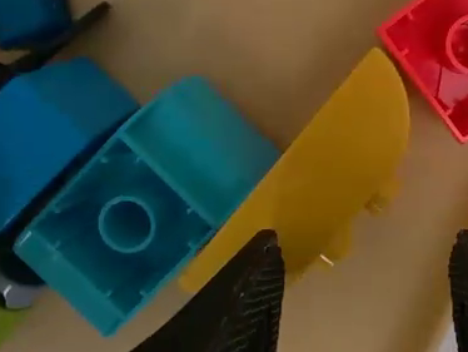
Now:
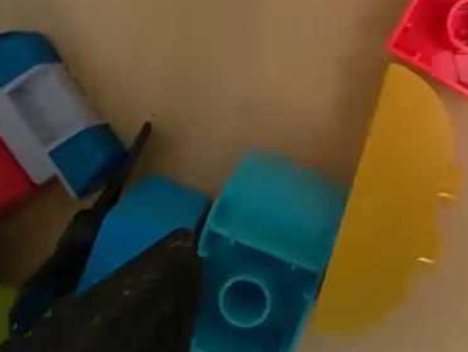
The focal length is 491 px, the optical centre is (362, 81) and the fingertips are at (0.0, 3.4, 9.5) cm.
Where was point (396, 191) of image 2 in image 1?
[321, 177]
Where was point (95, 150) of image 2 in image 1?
[37, 8]
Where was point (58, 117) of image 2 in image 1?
out of view
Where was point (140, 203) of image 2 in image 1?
[60, 81]
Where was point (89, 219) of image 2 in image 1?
out of view
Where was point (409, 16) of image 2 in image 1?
[414, 8]
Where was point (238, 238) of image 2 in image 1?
[144, 158]
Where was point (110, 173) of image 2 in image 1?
[44, 38]
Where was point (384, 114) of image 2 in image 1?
[345, 95]
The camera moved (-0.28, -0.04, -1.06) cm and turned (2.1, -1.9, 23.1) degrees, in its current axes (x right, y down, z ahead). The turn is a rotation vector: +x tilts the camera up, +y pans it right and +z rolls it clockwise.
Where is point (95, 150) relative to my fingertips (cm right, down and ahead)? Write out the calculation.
Match in image 1: (37, 8)
Lens distortion: small
Corrected for the turn = (37, 8) rotated by (-2.1, 1.9, -23.1) degrees = (61, 154)
Disparity in x = 61 − 95 = -34 px
Pixels from centre = 61 − 362 = -301 px
Depth = (focal length × move right − pixels from centre × move ahead) ÷ disparity = (491 × (-0.28) − (-301) × (-1.06)) ÷ (-34) = (-137.48 − 319.06) ÷ (-34) = -456.54 ÷ (-34) = 13.4 cm
Right of the camera = (x − centre x) × depth ÷ focal length = (95 − 362) × 13.4 ÷ 491 = -7.3 cm
Down from the camera = (y − centre y) × depth ÷ focal length = (150 − 81) × 13.4 ÷ 491 = 1.9 cm
From the fingertips = (right, down, depth) − fingertips = (-7.3, 1.9, 13.4) − (0.0, 3.4, 9.5) = (-7.3, -1.5, 3.9) cm
Between the fingers? no
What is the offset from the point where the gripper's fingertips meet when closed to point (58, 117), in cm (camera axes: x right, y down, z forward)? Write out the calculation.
Match in image 1: out of view, so can't triangulate
Depth ≈ 13.1 cm
Right of the camera = (x − centre x) × depth ÷ focal length = (58 − 362) × 13.1 ÷ 491 = -8.1 cm
Down from the camera = (y − centre y) × depth ÷ focal length = (117 − 81) × 13.1 ÷ 491 = 1.0 cm
From the fingertips = (right, down, depth) − fingertips = (-8.1, 1.0, 13.1) − (0.0, 3.4, 9.5) = (-8.1, -2.4, 3.6) cm
Between the fingers? no
